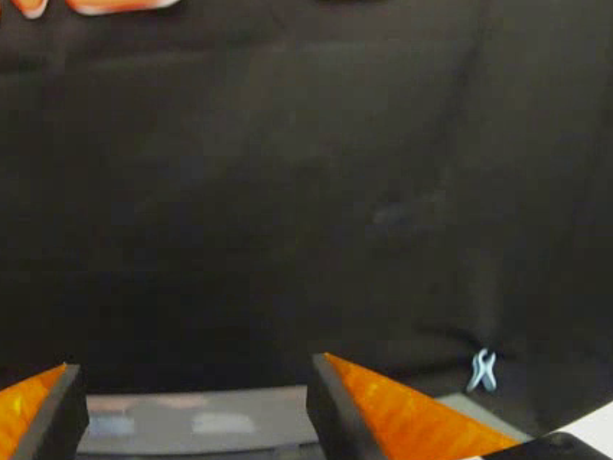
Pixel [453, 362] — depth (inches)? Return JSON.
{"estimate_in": 44.3}
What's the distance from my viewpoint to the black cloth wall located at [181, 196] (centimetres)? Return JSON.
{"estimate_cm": 68.8}
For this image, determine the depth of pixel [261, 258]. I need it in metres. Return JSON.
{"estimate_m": 0.790}
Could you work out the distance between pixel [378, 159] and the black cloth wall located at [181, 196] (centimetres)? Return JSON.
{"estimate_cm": 32.3}
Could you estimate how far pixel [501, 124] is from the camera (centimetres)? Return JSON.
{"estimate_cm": 77.8}
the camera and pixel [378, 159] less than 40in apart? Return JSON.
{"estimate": true}
